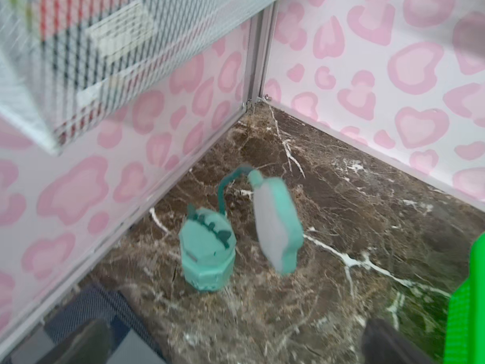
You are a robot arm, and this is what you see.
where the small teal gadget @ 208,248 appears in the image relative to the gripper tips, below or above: Above.
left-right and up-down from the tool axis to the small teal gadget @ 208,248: Left by 2.5 centimeters / down by 8.4 centimeters.
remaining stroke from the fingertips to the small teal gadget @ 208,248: 14.0 centimeters.
